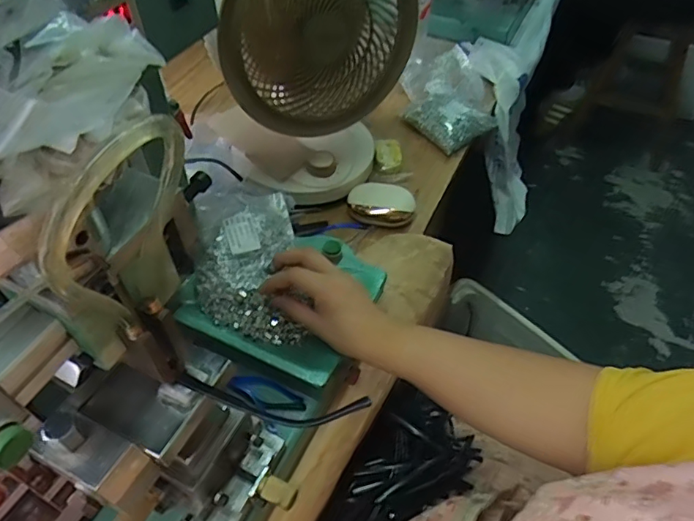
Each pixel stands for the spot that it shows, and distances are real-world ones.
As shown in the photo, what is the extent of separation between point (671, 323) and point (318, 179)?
1.341 metres

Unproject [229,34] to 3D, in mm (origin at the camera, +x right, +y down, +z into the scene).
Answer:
(-114, -221, 511)

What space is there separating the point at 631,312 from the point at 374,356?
136.8 cm

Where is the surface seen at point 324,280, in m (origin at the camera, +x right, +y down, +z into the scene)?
(-0.020, 0.018, 0.466)

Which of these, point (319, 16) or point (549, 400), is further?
point (319, 16)

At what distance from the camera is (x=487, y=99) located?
88.5cm

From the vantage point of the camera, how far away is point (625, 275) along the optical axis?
5.468 feet

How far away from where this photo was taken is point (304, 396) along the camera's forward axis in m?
0.486

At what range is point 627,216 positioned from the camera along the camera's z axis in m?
1.907

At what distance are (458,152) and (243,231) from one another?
402mm

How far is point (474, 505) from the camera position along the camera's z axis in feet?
1.489

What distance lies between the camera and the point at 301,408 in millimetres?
482

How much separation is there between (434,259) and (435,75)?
383mm

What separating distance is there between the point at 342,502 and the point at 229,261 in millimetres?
286

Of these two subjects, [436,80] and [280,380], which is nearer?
[280,380]

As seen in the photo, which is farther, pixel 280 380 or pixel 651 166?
pixel 651 166

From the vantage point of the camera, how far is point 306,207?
0.701 m

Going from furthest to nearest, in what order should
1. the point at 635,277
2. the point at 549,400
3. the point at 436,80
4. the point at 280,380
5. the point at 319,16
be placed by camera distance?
1. the point at 635,277
2. the point at 436,80
3. the point at 319,16
4. the point at 280,380
5. the point at 549,400

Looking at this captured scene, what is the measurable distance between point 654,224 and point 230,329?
182.1 centimetres

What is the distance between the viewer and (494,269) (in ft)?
5.275

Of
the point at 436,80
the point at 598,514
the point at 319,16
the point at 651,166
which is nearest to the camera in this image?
the point at 598,514

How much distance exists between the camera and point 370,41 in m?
0.586

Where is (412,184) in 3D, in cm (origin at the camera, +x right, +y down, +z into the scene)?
(9.3, -10.7, 74.4)
